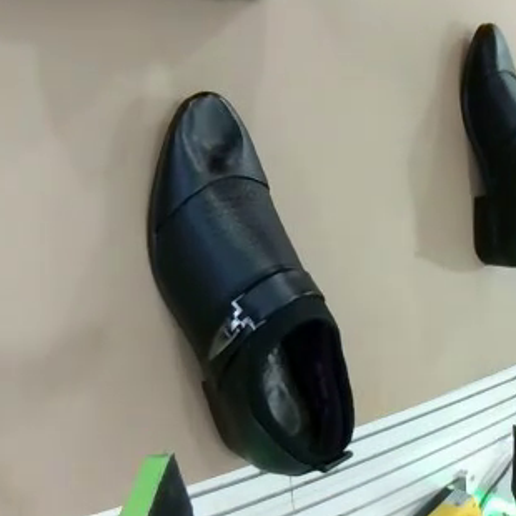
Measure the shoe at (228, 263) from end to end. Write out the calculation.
Physical size ≈ 25.4 cm
Endpoints: (170, 124), (316, 470)
Apparent size = √((316 - 170)² + (470 - 124)²) = 376 px
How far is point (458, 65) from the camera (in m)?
0.631
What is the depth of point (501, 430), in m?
0.925
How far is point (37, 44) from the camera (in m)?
0.346
